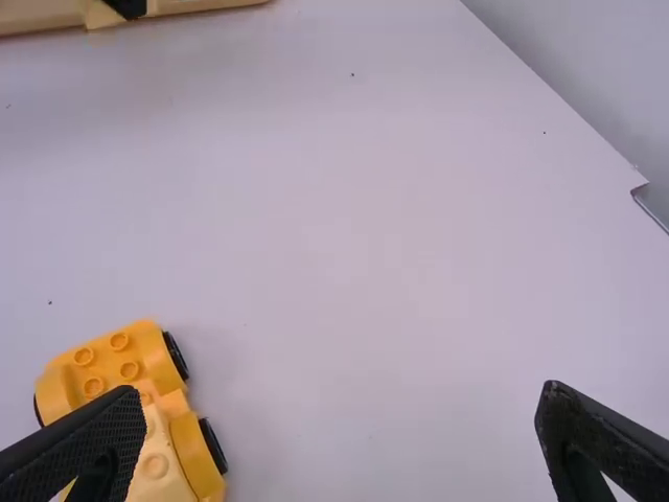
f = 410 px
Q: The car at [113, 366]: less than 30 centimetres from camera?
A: Yes.
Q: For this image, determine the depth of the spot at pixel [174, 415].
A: Roughly 18.4 centimetres.
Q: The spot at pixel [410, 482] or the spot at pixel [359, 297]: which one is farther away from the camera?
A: The spot at pixel [359, 297].
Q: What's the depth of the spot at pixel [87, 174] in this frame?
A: Roughly 27.2 centimetres.
